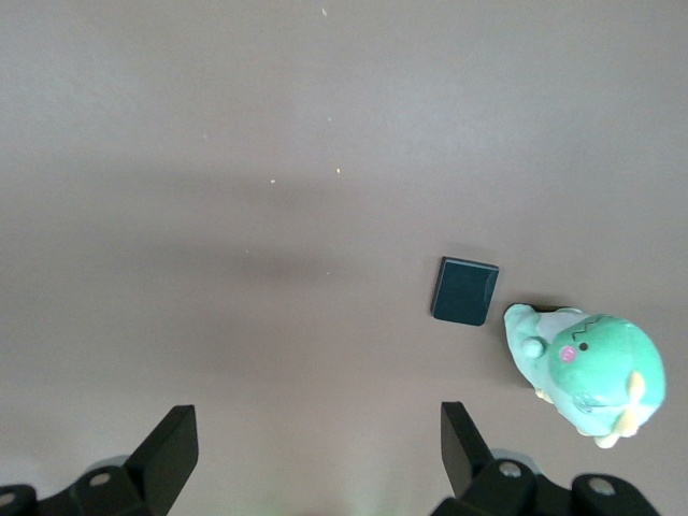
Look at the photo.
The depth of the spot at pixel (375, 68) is 19.0 inches.
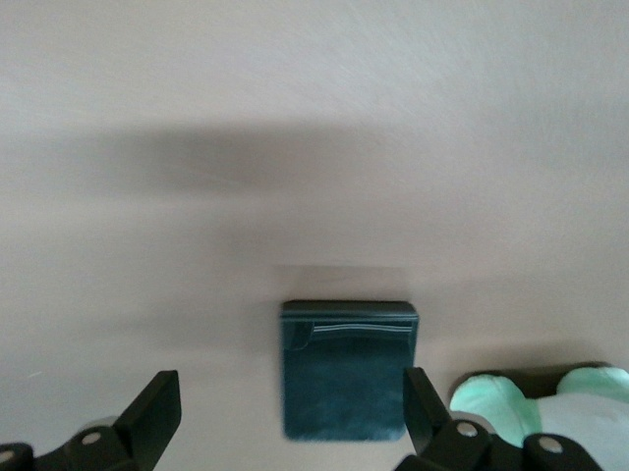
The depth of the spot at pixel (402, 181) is 7.2 inches.
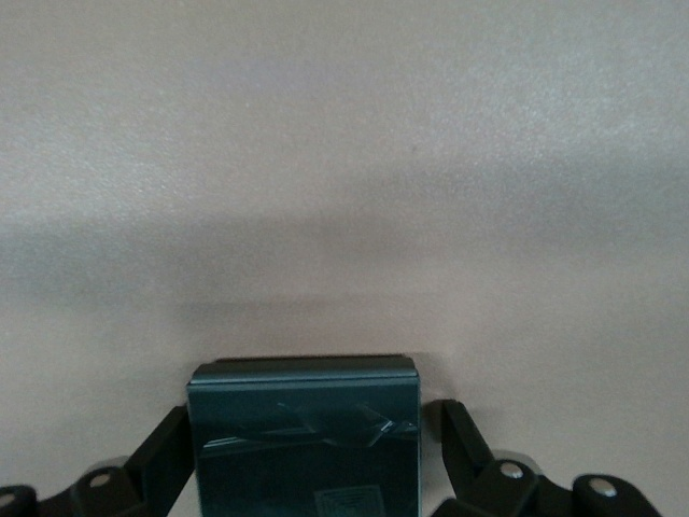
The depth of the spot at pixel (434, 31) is 4.8 inches.
